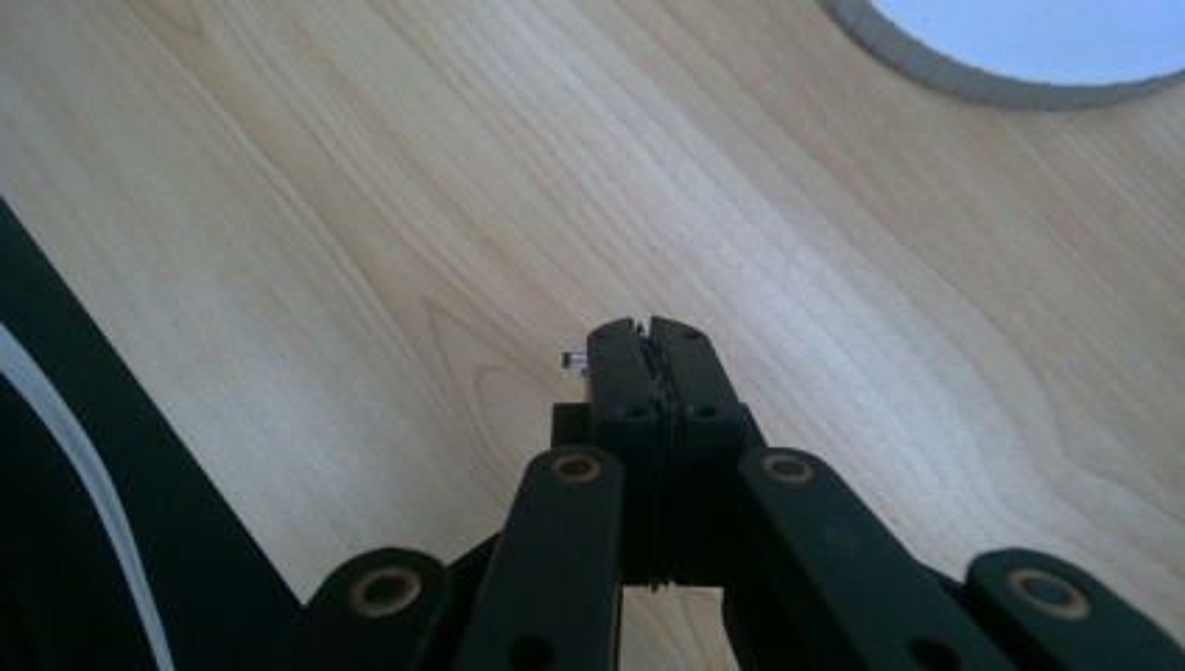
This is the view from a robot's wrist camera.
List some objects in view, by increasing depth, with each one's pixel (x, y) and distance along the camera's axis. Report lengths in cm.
1. white round foam pad: [1027, 54]; 18.8 cm
2. black mat: [65, 602]; 21.7 cm

